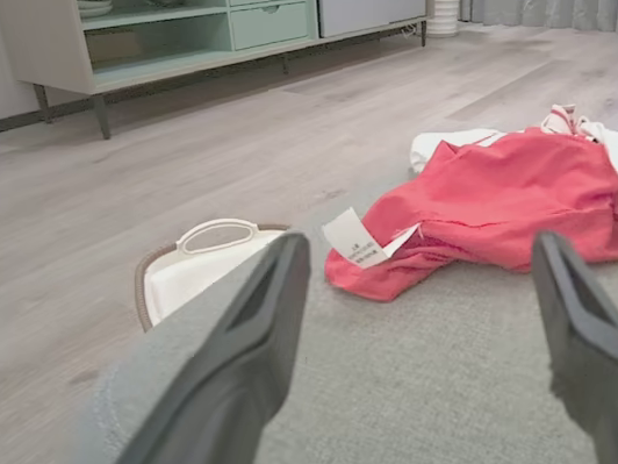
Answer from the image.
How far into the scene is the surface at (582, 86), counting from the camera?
2.11 m.
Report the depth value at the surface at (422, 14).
2.95 m.
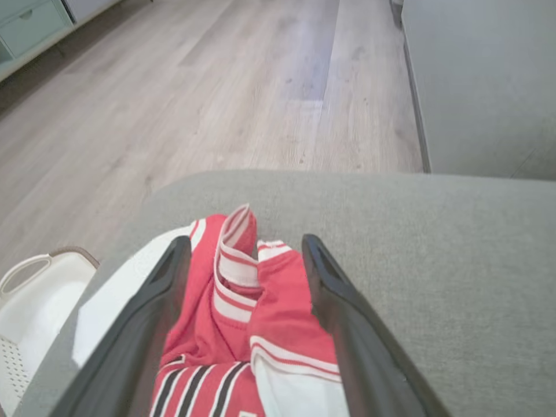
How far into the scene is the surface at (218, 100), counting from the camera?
1.28 m.
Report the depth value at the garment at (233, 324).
0.18 m.
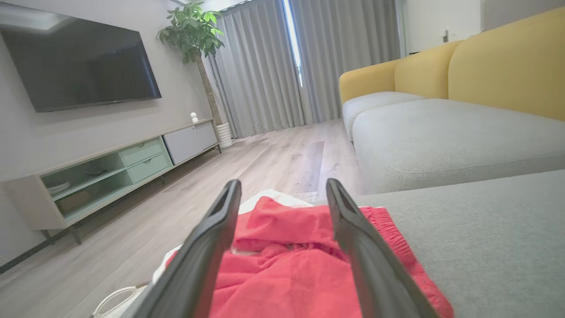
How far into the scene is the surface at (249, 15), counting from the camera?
3.31 m.
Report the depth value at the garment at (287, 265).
0.20 m.
